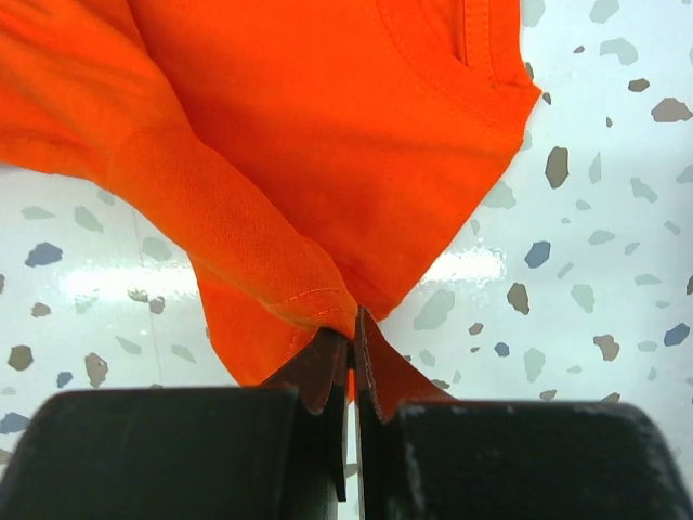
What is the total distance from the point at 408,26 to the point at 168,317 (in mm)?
185

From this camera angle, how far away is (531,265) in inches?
8.95

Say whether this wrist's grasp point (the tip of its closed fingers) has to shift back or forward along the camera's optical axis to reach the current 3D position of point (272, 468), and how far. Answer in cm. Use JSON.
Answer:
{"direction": "back", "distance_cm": 11.5}

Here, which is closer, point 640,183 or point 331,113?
point 331,113

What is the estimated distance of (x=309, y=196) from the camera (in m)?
0.206

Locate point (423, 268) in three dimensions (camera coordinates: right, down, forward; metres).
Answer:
(0.036, 0.001, 0.221)

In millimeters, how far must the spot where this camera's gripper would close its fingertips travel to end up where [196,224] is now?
65

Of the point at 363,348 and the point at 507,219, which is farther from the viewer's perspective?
the point at 507,219

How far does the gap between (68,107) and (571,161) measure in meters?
0.233

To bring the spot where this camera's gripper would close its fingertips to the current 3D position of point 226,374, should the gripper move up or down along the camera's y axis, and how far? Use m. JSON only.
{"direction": "down", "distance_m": 0.041}

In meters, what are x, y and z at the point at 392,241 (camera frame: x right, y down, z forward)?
(0.018, -0.013, 0.210)

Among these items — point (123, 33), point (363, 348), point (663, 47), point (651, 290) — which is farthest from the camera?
point (651, 290)

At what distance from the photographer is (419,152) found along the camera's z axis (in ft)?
0.655

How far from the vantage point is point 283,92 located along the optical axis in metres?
0.192

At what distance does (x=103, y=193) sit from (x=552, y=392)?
26.7cm

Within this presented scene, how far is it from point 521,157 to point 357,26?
0.100 meters

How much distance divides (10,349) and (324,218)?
18.4cm

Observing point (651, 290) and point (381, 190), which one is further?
point (651, 290)

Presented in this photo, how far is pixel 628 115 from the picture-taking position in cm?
20.9

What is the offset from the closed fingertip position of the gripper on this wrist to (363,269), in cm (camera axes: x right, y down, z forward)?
(0.5, -1.7, 6.3)

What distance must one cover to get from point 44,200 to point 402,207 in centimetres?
17.5

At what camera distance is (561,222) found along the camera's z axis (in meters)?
0.222

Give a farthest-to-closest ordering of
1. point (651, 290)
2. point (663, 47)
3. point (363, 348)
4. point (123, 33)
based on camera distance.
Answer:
1. point (651, 290)
2. point (663, 47)
3. point (123, 33)
4. point (363, 348)

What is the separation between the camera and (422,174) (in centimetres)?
20.2

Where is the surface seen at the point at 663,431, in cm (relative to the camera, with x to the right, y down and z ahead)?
(19.0, 10.1, 25.9)

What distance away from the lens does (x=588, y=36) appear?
19.9 cm

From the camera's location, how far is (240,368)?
0.219 metres
